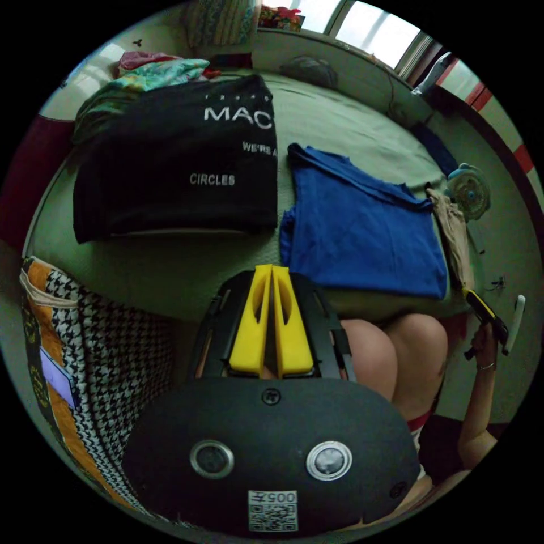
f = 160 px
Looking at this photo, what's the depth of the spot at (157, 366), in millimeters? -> It's 574 millimeters away.
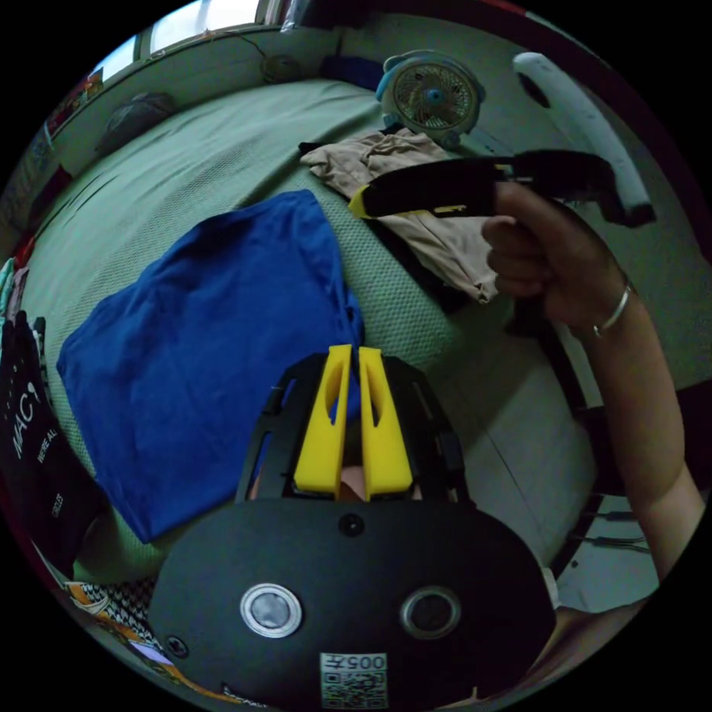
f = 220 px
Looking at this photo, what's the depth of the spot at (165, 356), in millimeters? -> It's 281 millimeters away.
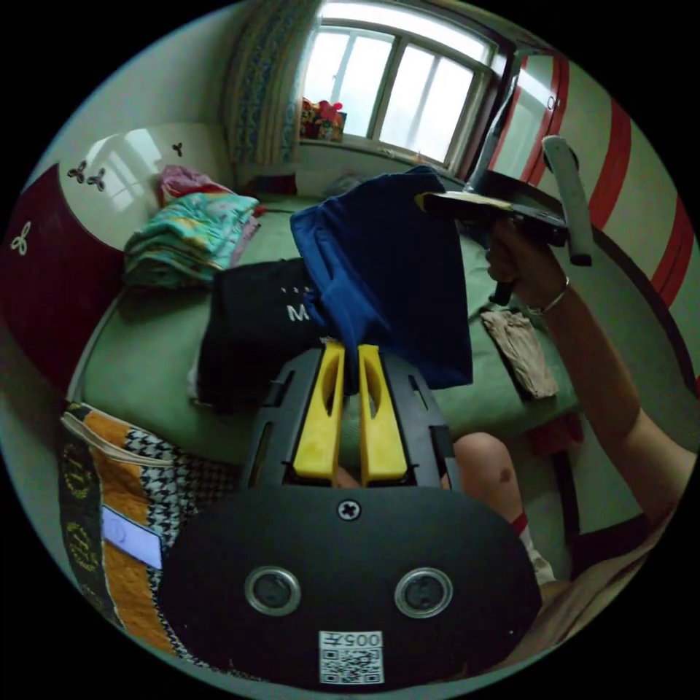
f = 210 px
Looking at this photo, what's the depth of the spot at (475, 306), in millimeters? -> It's 1056 millimeters away.
